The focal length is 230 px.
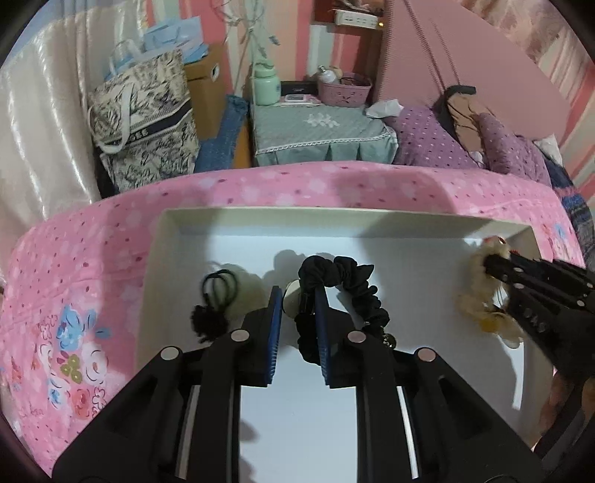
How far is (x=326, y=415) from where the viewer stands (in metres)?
0.108

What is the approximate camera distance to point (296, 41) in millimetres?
584

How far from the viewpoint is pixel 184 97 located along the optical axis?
411 mm

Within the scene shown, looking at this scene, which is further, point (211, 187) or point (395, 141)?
point (395, 141)

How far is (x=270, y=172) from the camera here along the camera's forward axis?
0.181m

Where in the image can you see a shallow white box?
[260,213]

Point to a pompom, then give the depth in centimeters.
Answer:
[214, 297], 12.1 centimeters

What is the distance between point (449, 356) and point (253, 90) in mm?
865

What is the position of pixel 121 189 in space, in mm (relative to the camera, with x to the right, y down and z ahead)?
(-480, -132, 483)

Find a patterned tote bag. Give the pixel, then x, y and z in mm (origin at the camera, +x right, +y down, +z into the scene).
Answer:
(145, 119), at (-319, -249, 358)

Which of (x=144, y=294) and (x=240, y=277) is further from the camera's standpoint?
(x=240, y=277)

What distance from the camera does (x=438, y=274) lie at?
150 millimetres

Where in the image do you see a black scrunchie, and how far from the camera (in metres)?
(353, 275), 0.131 metres

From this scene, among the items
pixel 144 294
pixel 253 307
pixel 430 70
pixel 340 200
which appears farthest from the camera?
pixel 430 70

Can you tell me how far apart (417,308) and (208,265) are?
14.7 centimetres

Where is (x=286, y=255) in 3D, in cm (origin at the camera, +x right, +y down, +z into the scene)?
(-0.7, 1.2, 15.2)

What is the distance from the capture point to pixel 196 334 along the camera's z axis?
0.126 metres

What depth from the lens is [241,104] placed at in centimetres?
74.8

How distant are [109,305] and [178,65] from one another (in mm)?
495

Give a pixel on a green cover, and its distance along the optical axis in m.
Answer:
[320, 130], 0.660 m

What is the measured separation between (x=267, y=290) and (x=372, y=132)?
70.0 centimetres

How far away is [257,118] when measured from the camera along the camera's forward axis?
687mm
